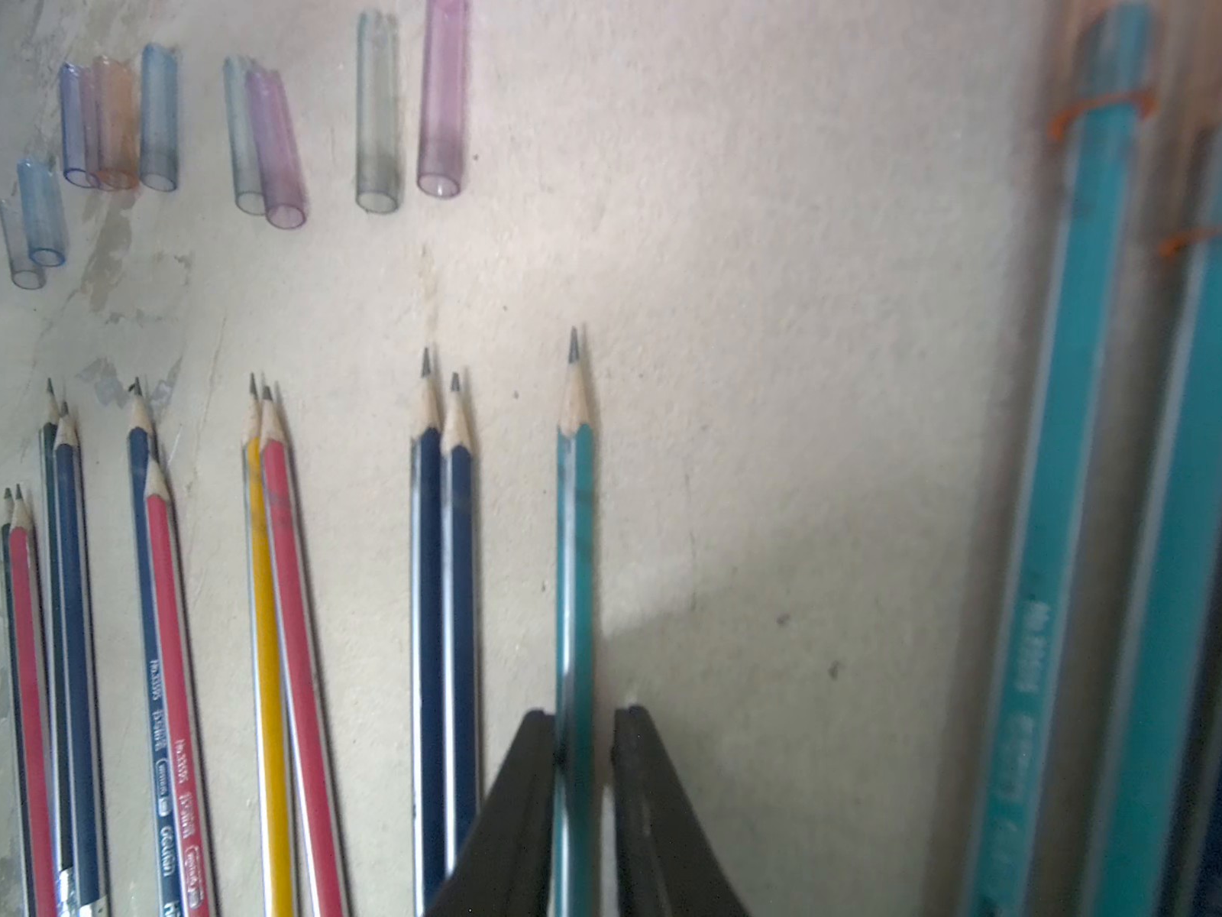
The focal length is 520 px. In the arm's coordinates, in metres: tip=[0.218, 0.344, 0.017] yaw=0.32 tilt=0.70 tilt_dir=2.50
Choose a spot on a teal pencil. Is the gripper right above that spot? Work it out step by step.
Teal pencil: at (577, 813)
Going straight down, the gripper lands at: (600, 738)
Offset right in the image ≈ -0.004 m
Offset up in the image ≈ -0.013 m
Image right, in the arm's axes = (cos(yaw), sin(yaw)) = (cos(0.32), sin(0.32)) = (0.949, 0.315)
Image up, in the arm's axes = (-sin(yaw), cos(yaw)) = (-0.315, 0.949)
Move = offset right × image right + offset up × image up = -0.004 × (0.949, 0.315) + (-0.013) × (-0.315, 0.949) = (0.000, -0.014) m
New position = tip + move = (0.218, 0.344) + (0.000, -0.014) = (0.218, 0.330) m
Distance to move = √(0.000² + (-0.014)²) = 0.014 m
Lined up (within 0.02 m)? 0.014 < 0.02, so yes
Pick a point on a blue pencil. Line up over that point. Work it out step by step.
Blue pencil: at (460, 613)
Going straight down, the gripper lands at: (600, 738)
Offset right in the image ≈ -0.032 m
Offset up in the image ≈ 0.020 m
Image right, in the arm's axes = (cos(yaw), sin(yaw)) = (cos(0.32), sin(0.32)) = (0.949, 0.315)
Image up, in the arm's axes = (-sin(yaw), cos(yaw)) = (-0.315, 0.949)
Move = offset right × image right + offset up × image up = -0.032 × (0.949, 0.315) + 0.020 × (-0.315, 0.949) = (-0.037, 0.009) m
New position = tip + move = (0.218, 0.344) + (-0.037, 0.009) = (0.181, 0.353) m
Distance to move = √((-0.037)² + 0.009²) = 0.038 m
Lined up before moving (within 0.02 m)? 0.038 ≥ 0.02, so no
